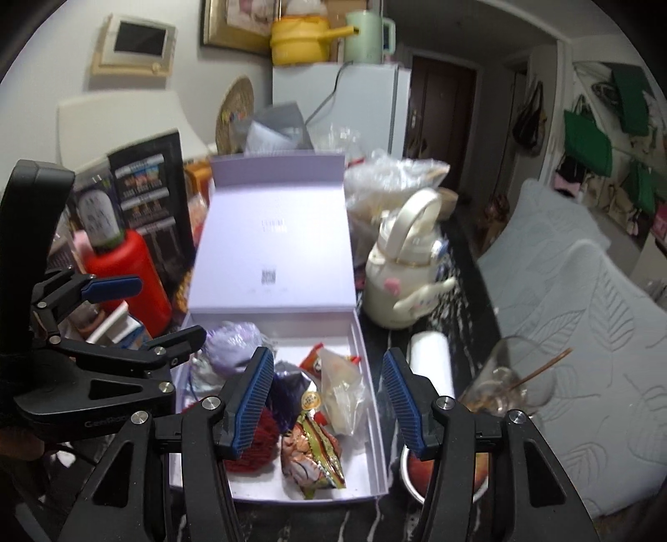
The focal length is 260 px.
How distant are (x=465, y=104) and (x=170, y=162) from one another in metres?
3.78

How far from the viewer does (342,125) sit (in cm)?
80.3

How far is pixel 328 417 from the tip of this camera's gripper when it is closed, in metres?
0.12

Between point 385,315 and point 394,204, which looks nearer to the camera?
point 385,315

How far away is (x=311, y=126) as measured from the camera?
823 mm

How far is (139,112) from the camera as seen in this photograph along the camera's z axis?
34.8 cm

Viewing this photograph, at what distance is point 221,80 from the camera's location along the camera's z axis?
0.57 m

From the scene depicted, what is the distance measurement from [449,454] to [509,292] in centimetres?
72.9

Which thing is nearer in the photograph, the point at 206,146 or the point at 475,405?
the point at 475,405

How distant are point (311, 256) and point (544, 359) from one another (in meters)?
0.32

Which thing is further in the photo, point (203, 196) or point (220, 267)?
point (203, 196)

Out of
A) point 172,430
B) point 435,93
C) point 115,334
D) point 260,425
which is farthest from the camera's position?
point 435,93

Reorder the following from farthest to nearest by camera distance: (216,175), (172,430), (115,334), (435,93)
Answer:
(435,93), (216,175), (115,334), (172,430)

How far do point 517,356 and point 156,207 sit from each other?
20.51 inches

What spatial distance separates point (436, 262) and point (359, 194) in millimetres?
166

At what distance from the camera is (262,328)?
0.33m

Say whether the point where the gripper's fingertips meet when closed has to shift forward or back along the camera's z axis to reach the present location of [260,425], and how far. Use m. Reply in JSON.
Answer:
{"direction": "forward", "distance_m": 0.071}

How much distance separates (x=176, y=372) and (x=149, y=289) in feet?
0.43

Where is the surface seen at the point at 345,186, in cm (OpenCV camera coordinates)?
(2.8, -16.2, 40.2)

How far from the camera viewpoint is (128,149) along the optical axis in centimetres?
25.8

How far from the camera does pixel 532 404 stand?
16.8 centimetres

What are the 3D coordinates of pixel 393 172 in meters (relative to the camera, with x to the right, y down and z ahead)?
(0.105, -0.181, 0.379)

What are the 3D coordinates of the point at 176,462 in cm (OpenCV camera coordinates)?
(-16.6, 19.3, 19.1)

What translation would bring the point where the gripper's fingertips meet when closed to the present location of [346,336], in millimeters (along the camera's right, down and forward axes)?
(23, 36, 220)

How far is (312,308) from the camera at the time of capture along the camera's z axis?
31.7 centimetres

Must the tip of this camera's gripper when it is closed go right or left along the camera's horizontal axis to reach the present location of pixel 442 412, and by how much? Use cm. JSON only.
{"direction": "right", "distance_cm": 3.7}

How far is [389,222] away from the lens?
1.000 ft
